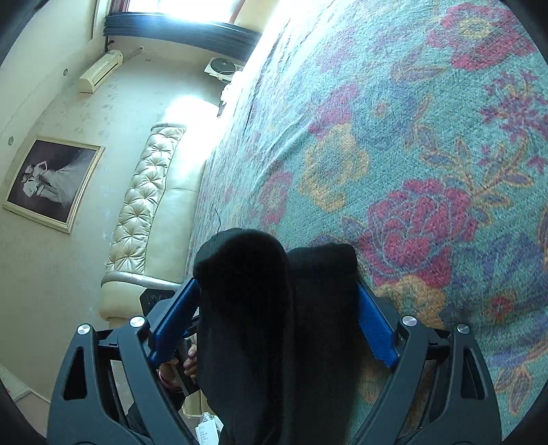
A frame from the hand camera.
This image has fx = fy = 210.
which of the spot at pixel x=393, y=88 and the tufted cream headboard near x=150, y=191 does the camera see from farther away the tufted cream headboard near x=150, y=191
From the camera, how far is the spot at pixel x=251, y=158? 14.8 inches
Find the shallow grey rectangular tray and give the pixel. shallow grey rectangular tray not found
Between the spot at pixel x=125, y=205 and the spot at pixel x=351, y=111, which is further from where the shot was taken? the spot at pixel x=125, y=205
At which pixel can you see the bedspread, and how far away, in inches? x=411, y=136, 3.6 inches
